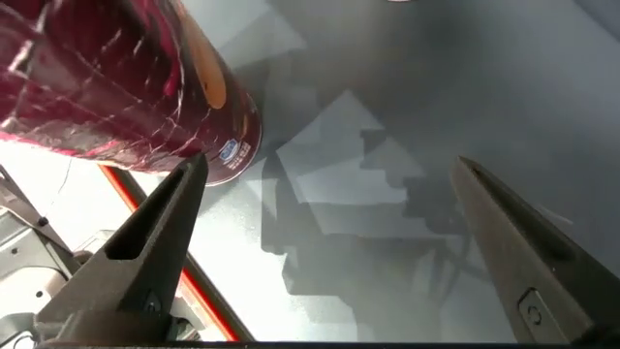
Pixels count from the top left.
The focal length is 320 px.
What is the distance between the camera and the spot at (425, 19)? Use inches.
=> Depth: 8.3 in.
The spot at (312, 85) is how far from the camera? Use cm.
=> Around 20.8 cm.
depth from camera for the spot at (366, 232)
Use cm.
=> About 19.3 cm.
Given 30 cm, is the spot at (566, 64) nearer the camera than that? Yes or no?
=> Yes.
